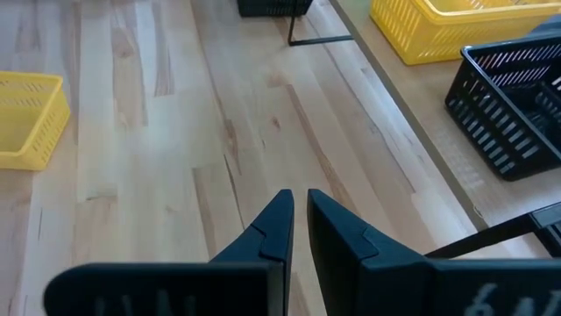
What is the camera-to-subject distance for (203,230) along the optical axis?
12.78 inches

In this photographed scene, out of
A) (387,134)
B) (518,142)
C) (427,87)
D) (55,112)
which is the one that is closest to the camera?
(518,142)

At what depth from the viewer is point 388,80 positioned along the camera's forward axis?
27.7 cm

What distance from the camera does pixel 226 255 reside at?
60 millimetres

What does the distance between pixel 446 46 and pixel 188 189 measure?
317 mm

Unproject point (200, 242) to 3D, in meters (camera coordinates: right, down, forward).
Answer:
(-0.089, 0.095, 0.317)

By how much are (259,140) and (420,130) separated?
0.696 feet

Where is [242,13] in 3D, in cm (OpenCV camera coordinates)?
(-7.1, -27.0, 53.0)

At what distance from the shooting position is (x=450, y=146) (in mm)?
237

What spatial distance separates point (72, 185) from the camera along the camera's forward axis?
0.33 metres

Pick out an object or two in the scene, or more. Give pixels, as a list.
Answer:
- black basket (273, 7)

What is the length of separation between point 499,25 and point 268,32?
36.9 centimetres

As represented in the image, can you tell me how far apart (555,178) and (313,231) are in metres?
0.25

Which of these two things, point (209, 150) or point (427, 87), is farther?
point (209, 150)

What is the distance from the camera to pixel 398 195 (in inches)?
14.82

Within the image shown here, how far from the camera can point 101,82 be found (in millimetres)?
419

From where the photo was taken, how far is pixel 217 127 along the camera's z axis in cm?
39.9

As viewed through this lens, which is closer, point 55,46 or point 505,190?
point 505,190
